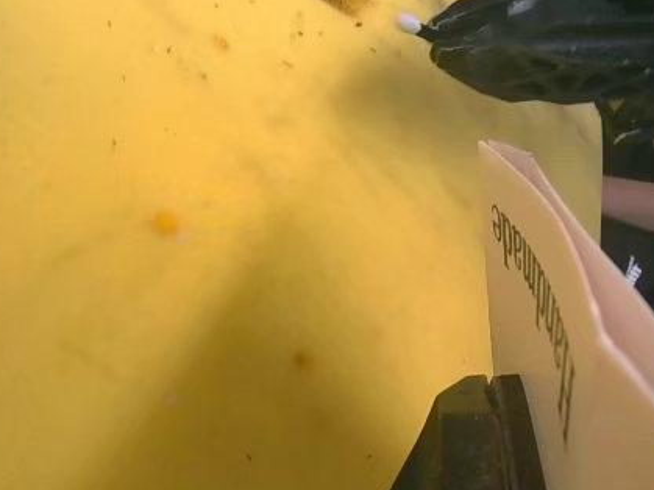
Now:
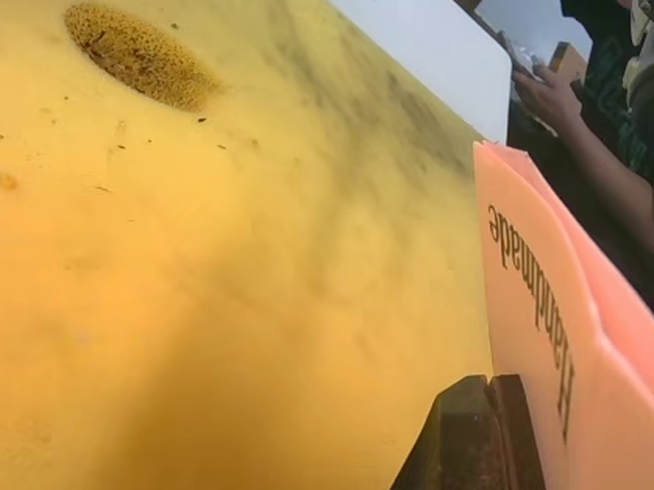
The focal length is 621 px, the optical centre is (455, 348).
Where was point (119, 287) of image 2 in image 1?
[300, 145]
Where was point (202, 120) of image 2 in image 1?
[358, 25]
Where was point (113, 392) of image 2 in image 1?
[297, 224]
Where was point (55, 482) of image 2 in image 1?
[260, 279]
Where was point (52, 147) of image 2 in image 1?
[250, 22]
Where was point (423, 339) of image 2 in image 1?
hidden
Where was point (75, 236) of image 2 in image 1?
[269, 96]
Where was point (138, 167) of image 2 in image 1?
[312, 53]
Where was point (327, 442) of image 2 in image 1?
[451, 309]
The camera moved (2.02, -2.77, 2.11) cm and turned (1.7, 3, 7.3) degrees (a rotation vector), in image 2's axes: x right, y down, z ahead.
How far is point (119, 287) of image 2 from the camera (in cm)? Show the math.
Match in image 1: (300, 145)
Lens distortion: small
Without the rotation = (300, 145) rotated by (-1.7, -3, -7.3) degrees = (243, 186)
Disparity in x = 243 - 119 = 124 px
Pixels from centre = 243 - 455 = -212 px
Depth = (focal length * move right - pixels from centre * move ahead) / disparity = (621 * 2.02 - (-212) * 2.11) / 124 = (1254.42 - (-447.32)) / 124 = 1701.74 / 124 = 13.7 cm
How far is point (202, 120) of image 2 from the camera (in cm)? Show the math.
Match in image 1: (358, 25)
Lens distortion: small
Without the rotation = (358, 25) rotated by (-1.7, -3, -7.3) degrees = (287, 61)
Disparity in x = 287 - 202 = 85 px
Pixels from centre = 287 - 455 = -168 px
Depth = (focal length * move right - pixels from centre * move ahead) / disparity = (621 * 2.02 - (-168) * 2.11) / 85 = (1254.42 - (-354.48)) / 85 = 1608.9 / 85 = 18.9 cm
